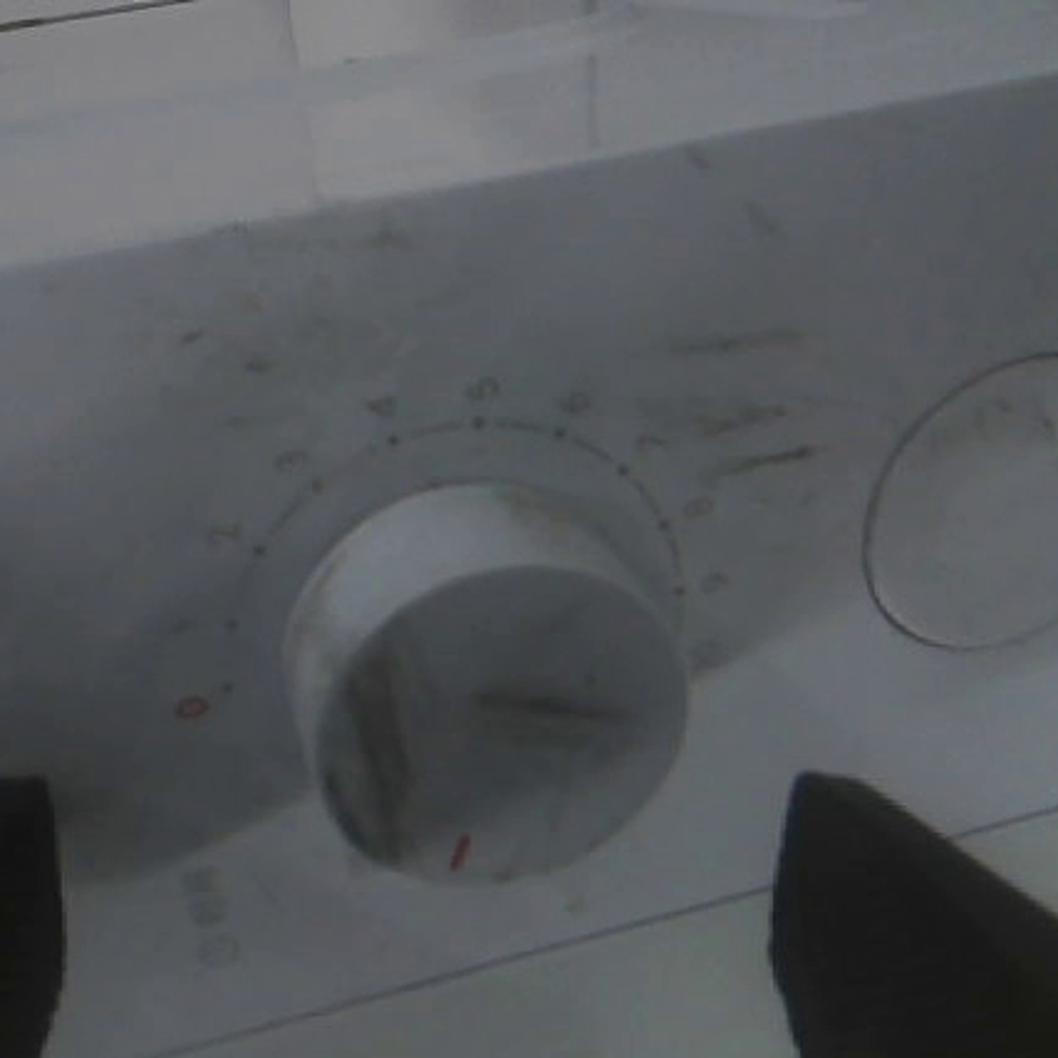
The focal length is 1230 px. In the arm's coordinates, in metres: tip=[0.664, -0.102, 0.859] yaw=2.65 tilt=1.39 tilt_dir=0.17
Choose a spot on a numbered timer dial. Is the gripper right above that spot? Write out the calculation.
Numbered timer dial: pixel (489, 685)
Where the gripper would land: (456, 857)
Gap right in the picture ≈ -0.010 m (measured parallel to the ground, though from here the point appears right of the landing spot)
Gap up in the picture ≈ 0.015 m
Picture right, in the arm's axes = (cos(yaw), sin(yaw)) = (cos(2.65), sin(2.65)) = (-0.882, 0.472)
Picture up, in the arm's axes = (-sin(yaw), cos(yaw)) = (-0.472, -0.882)
Move = gap right × picture right + gap up × picture up = -0.010 × (-0.882, 0.472) + 0.015 × (-0.472, -0.882) = (0.002, -0.018) m
New position = tip + move = (0.664, -0.102) + (0.002, -0.018) = (0.666, -0.120) m
Distance to move = √(0.002² + (-0.018)²) = 0.018 m
Lined up (within 0.02 m)? 0.018 < 0.02, so yes
